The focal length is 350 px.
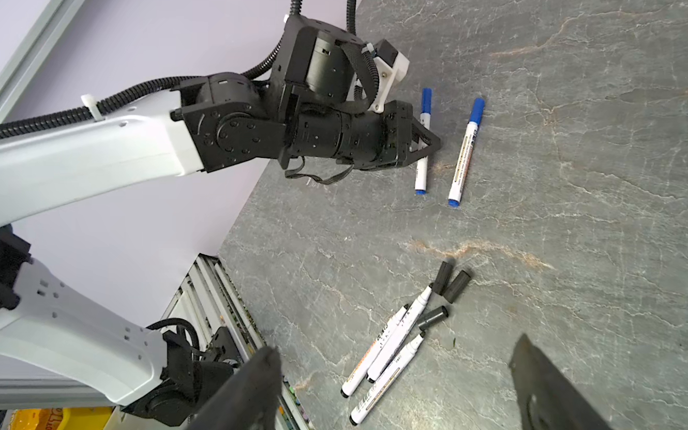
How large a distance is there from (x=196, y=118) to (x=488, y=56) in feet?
1.236

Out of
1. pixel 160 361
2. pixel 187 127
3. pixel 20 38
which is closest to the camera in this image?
pixel 187 127

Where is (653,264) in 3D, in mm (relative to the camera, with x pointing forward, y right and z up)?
(263, 259, -39)

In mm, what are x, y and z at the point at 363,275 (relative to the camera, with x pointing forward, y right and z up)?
(487, 31, -73)

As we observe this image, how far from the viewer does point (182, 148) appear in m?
0.297

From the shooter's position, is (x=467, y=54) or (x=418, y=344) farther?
(x=467, y=54)

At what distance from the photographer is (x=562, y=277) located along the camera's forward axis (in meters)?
0.310

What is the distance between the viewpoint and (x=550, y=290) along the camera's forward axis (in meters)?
0.315

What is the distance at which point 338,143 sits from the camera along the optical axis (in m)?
0.351

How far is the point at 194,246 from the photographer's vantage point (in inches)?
31.81

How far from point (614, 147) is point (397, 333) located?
0.294 meters

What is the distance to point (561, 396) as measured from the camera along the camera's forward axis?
0.072 m

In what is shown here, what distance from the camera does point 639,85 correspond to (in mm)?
299

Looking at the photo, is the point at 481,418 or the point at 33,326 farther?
the point at 33,326

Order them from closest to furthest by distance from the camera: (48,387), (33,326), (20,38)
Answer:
1. (33,326)
2. (20,38)
3. (48,387)

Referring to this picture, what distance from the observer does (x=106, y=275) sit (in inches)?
29.41

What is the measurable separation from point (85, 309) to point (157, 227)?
363 millimetres

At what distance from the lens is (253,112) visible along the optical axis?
11.82 inches

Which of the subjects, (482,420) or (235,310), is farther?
(235,310)

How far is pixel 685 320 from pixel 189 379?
0.528m

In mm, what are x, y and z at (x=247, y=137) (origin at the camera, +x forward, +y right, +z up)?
(306, -79, 63)

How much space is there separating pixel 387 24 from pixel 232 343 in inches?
23.43

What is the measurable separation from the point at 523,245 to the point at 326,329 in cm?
28.5
